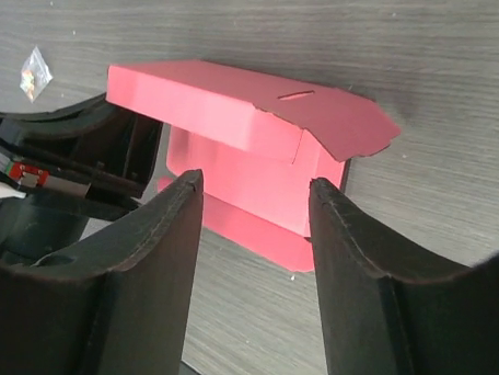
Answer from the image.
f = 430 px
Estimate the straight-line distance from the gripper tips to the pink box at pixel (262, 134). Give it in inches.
About 2.4 in straight-line.
